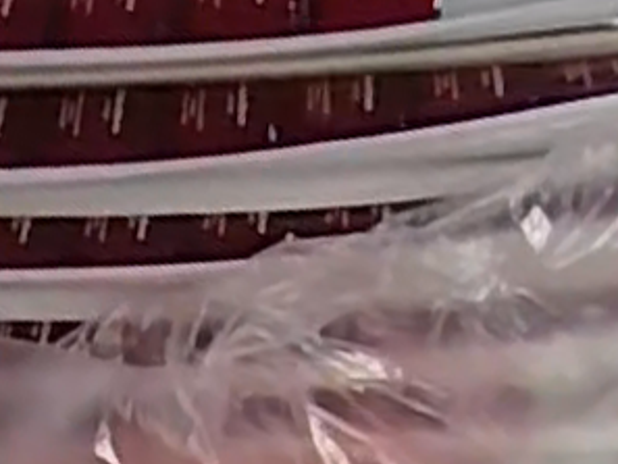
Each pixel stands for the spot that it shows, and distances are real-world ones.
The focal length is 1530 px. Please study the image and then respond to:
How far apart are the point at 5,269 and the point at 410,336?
13.7 centimetres

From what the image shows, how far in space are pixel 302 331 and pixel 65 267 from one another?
94mm

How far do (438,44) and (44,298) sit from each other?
159mm

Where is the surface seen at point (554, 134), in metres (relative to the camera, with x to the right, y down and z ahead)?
(0.073, -0.030, 0.474)

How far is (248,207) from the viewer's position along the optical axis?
1.659ft

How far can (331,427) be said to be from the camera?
1.567ft

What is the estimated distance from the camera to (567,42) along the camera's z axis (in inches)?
19.19

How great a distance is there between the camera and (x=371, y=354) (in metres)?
0.481

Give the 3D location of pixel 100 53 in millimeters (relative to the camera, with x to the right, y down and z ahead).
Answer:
(-65, -56, 476)

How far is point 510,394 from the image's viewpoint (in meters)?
0.508

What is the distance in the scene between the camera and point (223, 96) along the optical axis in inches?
19.67

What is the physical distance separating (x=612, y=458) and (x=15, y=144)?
23.2 cm

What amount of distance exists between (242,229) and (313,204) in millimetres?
25

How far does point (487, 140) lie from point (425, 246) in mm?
44

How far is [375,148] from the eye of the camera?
18.94 inches

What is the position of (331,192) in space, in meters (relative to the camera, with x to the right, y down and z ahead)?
(0.007, -0.013, 0.500)

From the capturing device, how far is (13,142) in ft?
1.658

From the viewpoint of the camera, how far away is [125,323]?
51.3 centimetres
